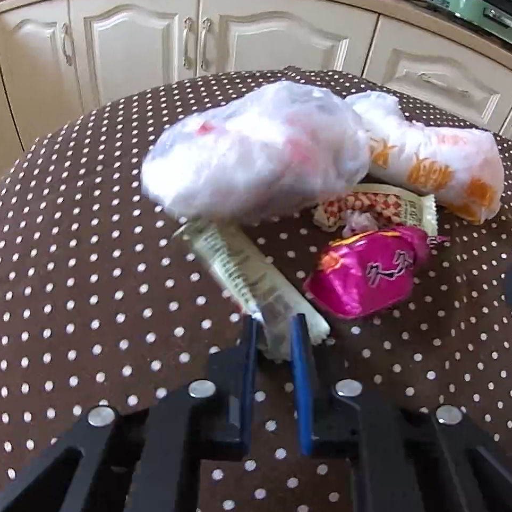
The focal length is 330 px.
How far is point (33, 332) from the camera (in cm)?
11.3
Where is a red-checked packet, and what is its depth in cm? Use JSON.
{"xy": [380, 204], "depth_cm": 16.9}
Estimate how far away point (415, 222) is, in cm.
17.1
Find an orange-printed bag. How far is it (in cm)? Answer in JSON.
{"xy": [438, 159], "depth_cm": 16.7}
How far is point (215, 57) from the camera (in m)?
0.708
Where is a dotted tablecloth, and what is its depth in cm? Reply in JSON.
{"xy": [56, 313], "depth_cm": 12.1}
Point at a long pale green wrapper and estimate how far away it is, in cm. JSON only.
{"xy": [247, 276], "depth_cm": 13.5}
